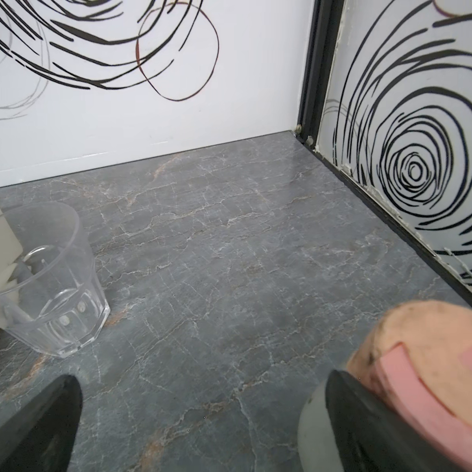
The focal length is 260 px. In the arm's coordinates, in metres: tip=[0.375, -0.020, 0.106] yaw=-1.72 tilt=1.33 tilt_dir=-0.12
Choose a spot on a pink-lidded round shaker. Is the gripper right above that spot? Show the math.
Pink-lidded round shaker: pixel (446, 380)
Going straight down, the gripper lands at: (215, 455)
Gap right in the image ≈ 0.071 m
Gap up in the image ≈ -0.009 m, ignoring height (the point only appears above the landing spot because of the viewpoint)
Image right, in the arm's axes = (cos(yaw), sin(yaw)) = (cos(-1.72), sin(-1.72)) = (-0.149, -0.989)
Image up, in the arm's axes = (-sin(yaw), cos(yaw)) = (0.989, -0.149)
Move = gap right · image right + gap up · image up = 0.071 · (-0.149, -0.989) + (-0.009) · (0.989, -0.149) = (-0.019, -0.069) m
New position = tip + move = (0.375, -0.020) + (-0.019, -0.069) = (0.356, -0.089) m
Distance to move = √((-0.019)² + (-0.069)²) = 0.072 m
Lined up (within 0.02 m)? 0.072 ≥ 0.02, so no
